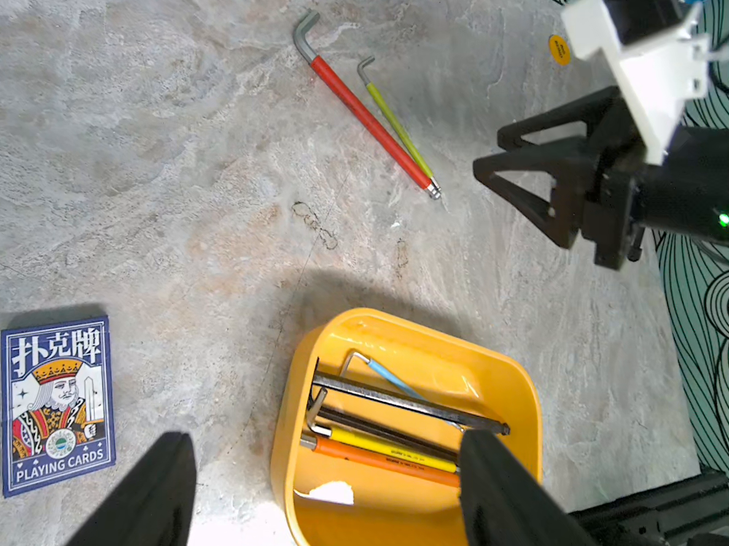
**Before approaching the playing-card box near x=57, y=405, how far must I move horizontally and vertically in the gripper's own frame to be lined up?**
left: 169 mm and down: 128 mm

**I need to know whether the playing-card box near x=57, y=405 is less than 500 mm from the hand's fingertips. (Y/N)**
Y

